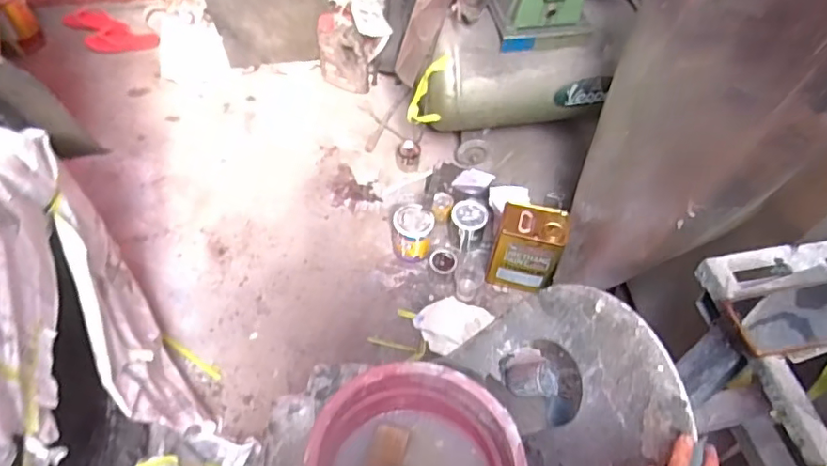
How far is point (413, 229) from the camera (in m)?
1.525
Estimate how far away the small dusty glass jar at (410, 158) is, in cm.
179.1
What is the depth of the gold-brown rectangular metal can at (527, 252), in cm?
149.3
